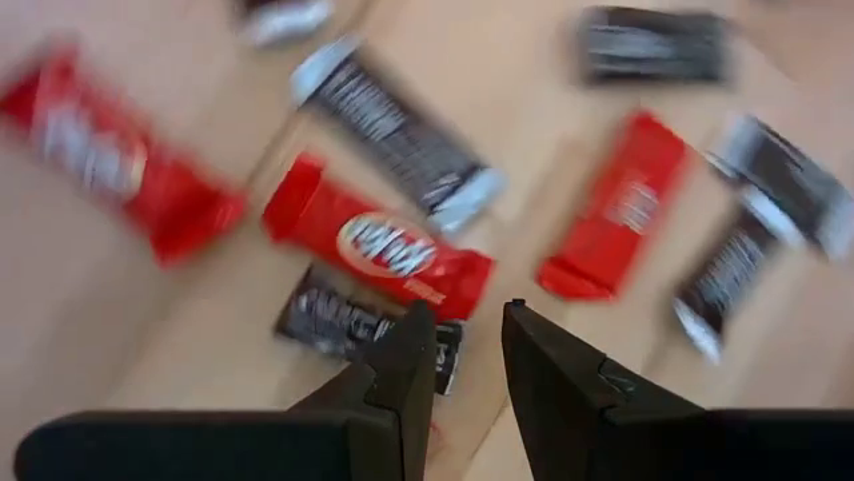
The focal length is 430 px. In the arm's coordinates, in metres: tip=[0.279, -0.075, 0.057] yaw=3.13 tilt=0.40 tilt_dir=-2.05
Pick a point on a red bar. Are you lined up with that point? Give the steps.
Red bar: at (376, 247)
Spot straight below the gripper: (428, 294)
Gap right in the image ≈ -0.019 m
Gap up in the image ≈ 0.019 m
Image right, in the arm's axes = (cos(yaw), sin(yaw)) = (cos(3.13), sin(3.13)) = (-1.000, 0.012)
Image up, in the arm's axes = (-sin(yaw), cos(yaw)) = (-0.012, -1.000)
Move = gap right * image right + gap up * image up = -0.019 * (-1.000, 0.012) + 0.019 * (-0.012, -1.000) = (0.019, -0.019) m
Target = tip + move = (0.279, -0.075) + (0.019, -0.019) = (0.298, -0.094) m
Length of the move = sqrt(0.019^2 + (-0.019)^2) = 0.027 m
Lined up (within 0.02 m)? 0.027 >= 0.02, so no
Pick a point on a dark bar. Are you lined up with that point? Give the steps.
Dark bar: at (350, 321)
Spot straight below the gripper: (428, 294)
Gap right in the image ≈ -0.030 m
Gap up in the image ≈ -0.009 m
Image right, in the arm's axes = (cos(yaw), sin(yaw)) = (cos(3.13), sin(3.13)) = (-1.000, 0.012)
Image up, in the arm's axes = (-sin(yaw), cos(yaw)) = (-0.012, -1.000)
Move = gap right * image right + gap up * image up = -0.030 * (-1.000, 0.012) + (-0.009) * (-0.012, -1.000) = (0.030, 0.009) m
Target = tip + move = (0.279, -0.075) + (0.030, 0.009) = (0.309, -0.066) m
Length of the move = sqrt(0.030^2 + 0.009^2) = 0.031 m
Lined up (within 0.02 m)? 0.031 >= 0.02, so no
